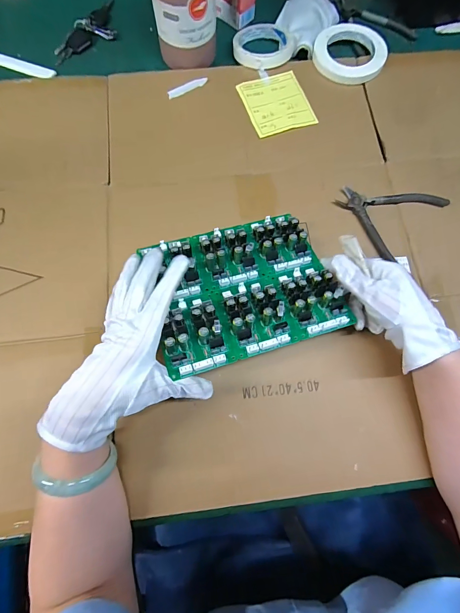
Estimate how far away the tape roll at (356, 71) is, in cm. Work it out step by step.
Edges: (312, 54), (388, 54)
Actual size ≈ 12.2 cm
Size in pixels = 388 - 312 = 76 px
Focal length ≈ 310 px
Distance = focal length · actual size / size in pixels = 310 · 12.2 / 76 = 49.8 cm
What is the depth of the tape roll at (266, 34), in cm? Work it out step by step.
Edges: (232, 46), (295, 46)
Actual size ≈ 10.1 cm
Size in pixels = 295 - 232 = 63 px
Distance = focal length · actual size / size in pixels = 310 · 10.1 / 63 = 49.7 cm
